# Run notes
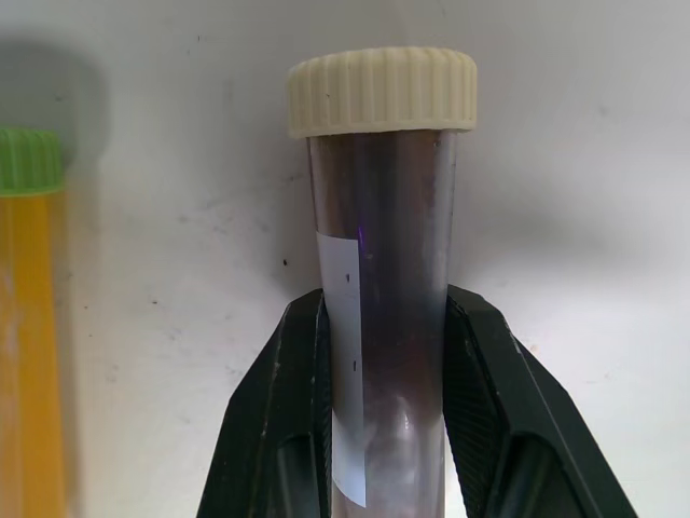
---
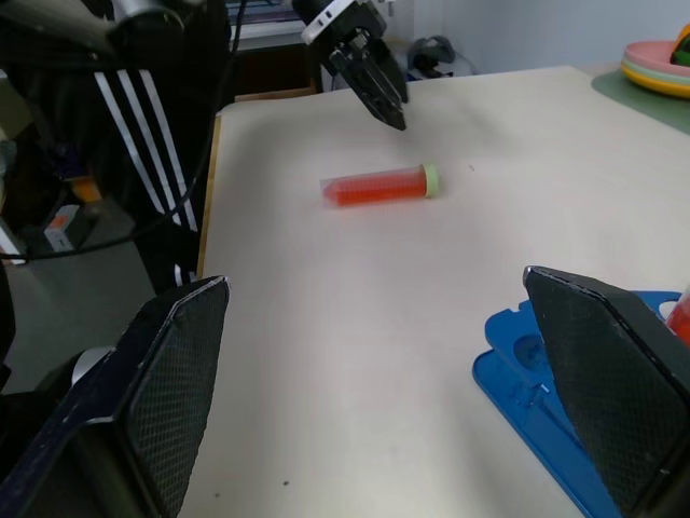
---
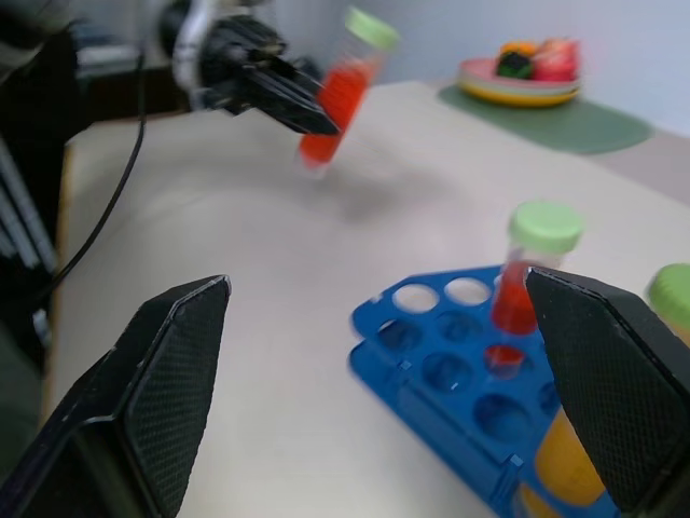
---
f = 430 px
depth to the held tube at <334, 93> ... 28.3 cm
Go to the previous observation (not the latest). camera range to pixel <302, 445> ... 23.6 cm
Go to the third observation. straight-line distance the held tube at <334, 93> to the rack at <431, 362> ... 18.3 cm
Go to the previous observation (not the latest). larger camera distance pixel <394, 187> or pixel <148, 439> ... Pixel <394, 187>
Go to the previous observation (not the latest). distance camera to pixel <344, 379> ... 26.8 cm
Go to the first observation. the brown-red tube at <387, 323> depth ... 7.5 cm
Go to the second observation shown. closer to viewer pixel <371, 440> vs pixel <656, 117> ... Pixel <371, 440>
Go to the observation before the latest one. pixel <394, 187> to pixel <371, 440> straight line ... 24.2 cm
